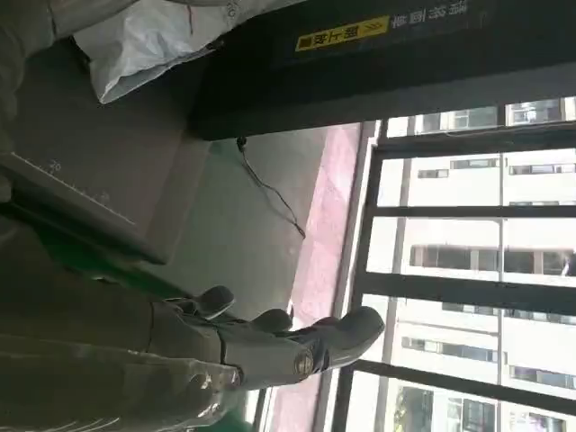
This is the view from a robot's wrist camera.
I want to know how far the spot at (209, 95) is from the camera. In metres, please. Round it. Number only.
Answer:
0.40
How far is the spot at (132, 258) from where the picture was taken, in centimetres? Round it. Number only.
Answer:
36
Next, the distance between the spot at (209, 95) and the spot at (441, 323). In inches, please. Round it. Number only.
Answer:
88
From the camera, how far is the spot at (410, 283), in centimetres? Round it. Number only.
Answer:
218
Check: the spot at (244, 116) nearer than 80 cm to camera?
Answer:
Yes
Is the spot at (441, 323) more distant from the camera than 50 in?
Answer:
Yes
